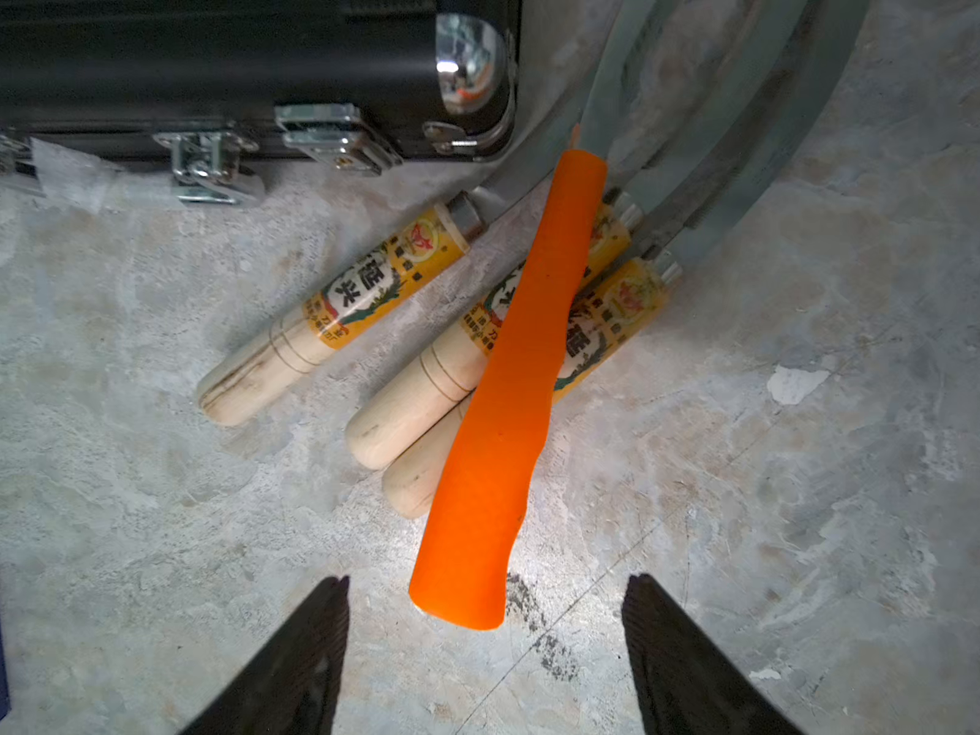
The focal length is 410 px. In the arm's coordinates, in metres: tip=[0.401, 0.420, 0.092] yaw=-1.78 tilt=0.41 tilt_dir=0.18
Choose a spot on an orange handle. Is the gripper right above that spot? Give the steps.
Orange handle: at (481, 498)
Where the gripper would land: (499, 521)
Offset right in the picture ~ -0.005 m
Offset up in the picture ~ 0.006 m
Picture right, in the arm's axes = (cos(yaw), sin(yaw)) = (cos(-1.78), sin(-1.78)) = (-0.208, -0.978)
Picture up, in the arm's axes = (-sin(yaw), cos(yaw)) = (0.978, -0.208)
Move = offset right * picture right + offset up * picture up = -0.005 * (-0.208, -0.978) + 0.006 * (0.978, -0.208) = (0.007, 0.004) m
New position = tip + move = (0.401, 0.420) + (0.007, 0.004) = (0.408, 0.424) m
Length of the move = sqrt(0.007**2 + 0.004**2) = 0.008 m
Lined up (within 0.02 m)? 0.008 < 0.02, so yes
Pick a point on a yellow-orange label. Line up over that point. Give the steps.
Yellow-orange label: at (403, 264)
Where the gripper would land: (499, 521)
Offset right in the picture ~ -0.038 m
Offset up in the picture ~ 0.079 m
Picture right, in the arm's axes = (cos(yaw), sin(yaw)) = (cos(-1.78), sin(-1.78)) = (-0.208, -0.978)
Picture up, in the arm's axes = (-sin(yaw), cos(yaw)) = (0.978, -0.208)
Move = offset right * picture right + offset up * picture up = -0.038 * (-0.208, -0.978) + 0.079 * (0.978, -0.208) = (0.085, 0.021) m
New position = tip + move = (0.401, 0.420) + (0.085, 0.021) = (0.486, 0.441) m
Length of the move = sqrt(0.085**2 + 0.021**2) = 0.088 m
Already lined up (within 0.02 m)? 0.088 >= 0.02, so no
